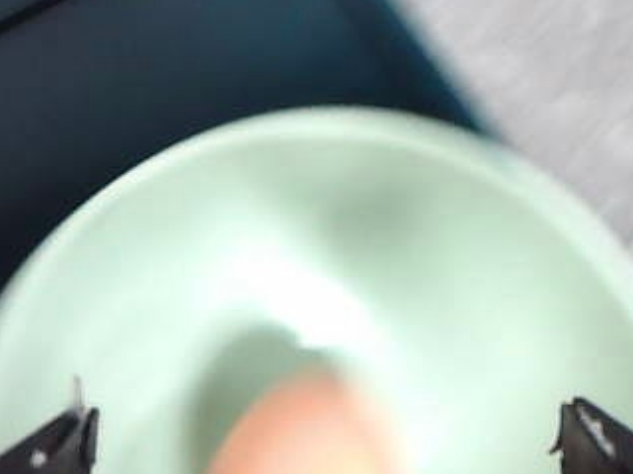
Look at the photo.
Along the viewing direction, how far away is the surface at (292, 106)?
24 centimetres.
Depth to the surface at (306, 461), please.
21 centimetres.
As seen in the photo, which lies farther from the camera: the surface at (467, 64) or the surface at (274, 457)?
The surface at (467, 64).
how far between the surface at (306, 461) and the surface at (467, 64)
12 centimetres.
